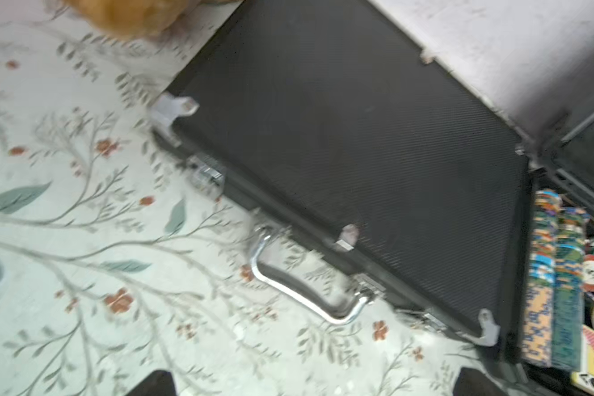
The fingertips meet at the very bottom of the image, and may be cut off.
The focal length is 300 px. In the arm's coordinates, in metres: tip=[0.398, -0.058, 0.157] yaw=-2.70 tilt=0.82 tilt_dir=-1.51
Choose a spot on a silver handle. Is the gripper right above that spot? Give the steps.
Silver handle: at (339, 314)
Going straight down, the gripper lands at: (251, 339)
Gap right in the picture ≈ 0.071 m
Gap up in the picture ≈ 0.015 m
Picture right, in the arm's axes = (cos(yaw), sin(yaw)) = (cos(-2.70), sin(-2.70)) = (-0.904, -0.427)
Picture up, in the arm's axes = (-sin(yaw), cos(yaw)) = (0.427, -0.904)
Move = gap right × picture right + gap up × picture up = 0.071 × (-0.904, -0.427) + 0.015 × (0.427, -0.904) = (-0.058, -0.044) m
Goal = tip + move = (0.398, -0.058) + (-0.058, -0.044) = (0.340, -0.102) m
Distance to move = √((-0.058)² + (-0.044)²) = 0.073 m
Lined up (within 0.02 m)? 0.073 ≥ 0.02, so no
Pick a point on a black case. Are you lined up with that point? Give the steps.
Black case: at (341, 132)
Going straight down, the gripper lands at: (251, 339)
Gap right in the picture ≈ 0.049 m
Gap up in the picture ≈ 0.139 m
Picture right, in the arm's axes = (cos(yaw), sin(yaw)) = (cos(-2.70), sin(-2.70)) = (-0.904, -0.427)
Picture up, in the arm's axes = (-sin(yaw), cos(yaw)) = (0.427, -0.904)
Move = gap right × picture right + gap up × picture up = 0.049 × (-0.904, -0.427) + 0.139 × (0.427, -0.904) = (0.015, -0.147) m
Goal = tip + move = (0.398, -0.058) + (0.015, -0.147) = (0.413, -0.205) m
Distance to move = √(0.015² + (-0.147)²) = 0.148 m
Lined up (within 0.02 m)? 0.148 ≥ 0.02, so no
